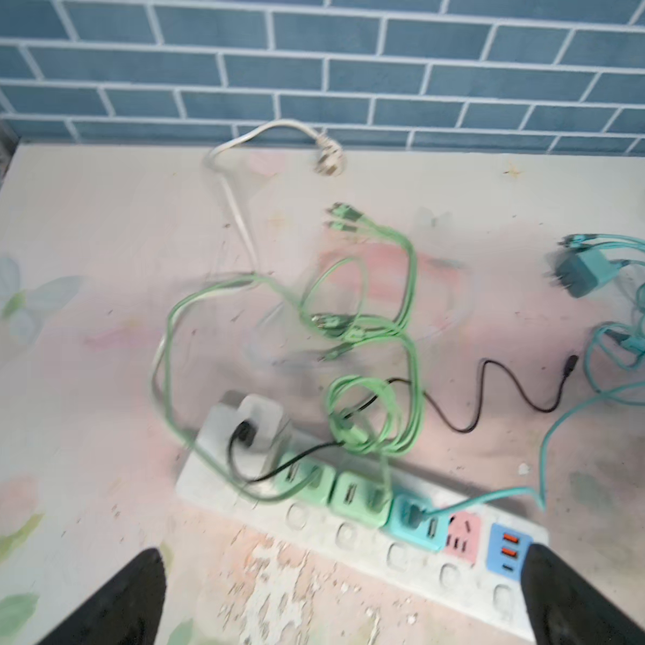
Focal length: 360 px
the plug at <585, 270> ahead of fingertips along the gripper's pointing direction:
33.6 cm
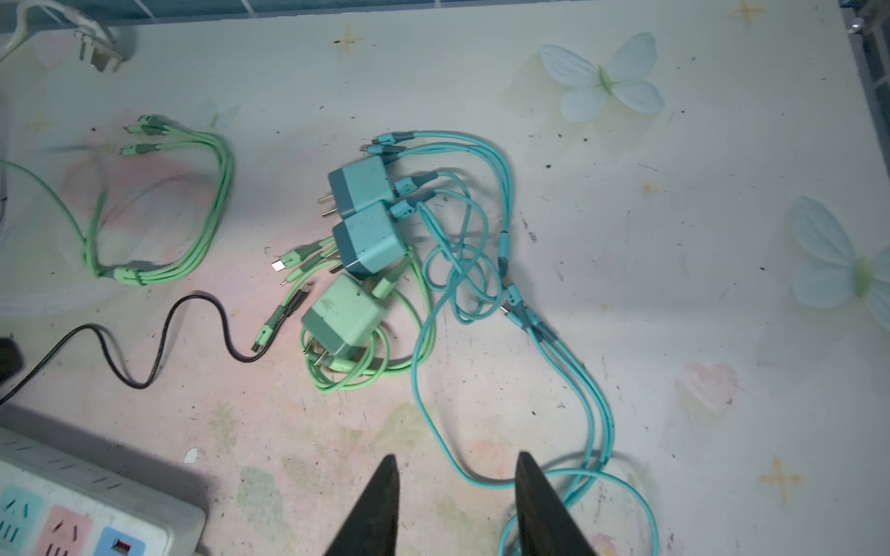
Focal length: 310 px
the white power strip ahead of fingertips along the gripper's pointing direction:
6.5 cm
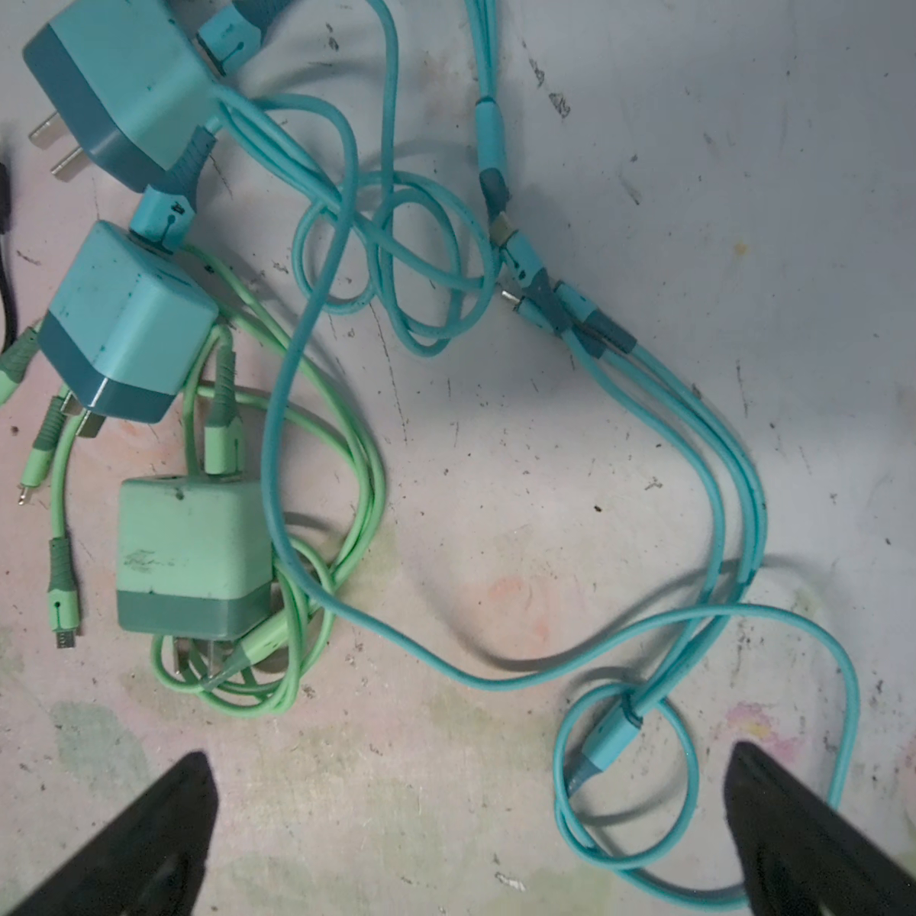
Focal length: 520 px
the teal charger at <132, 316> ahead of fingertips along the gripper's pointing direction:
9.4 cm
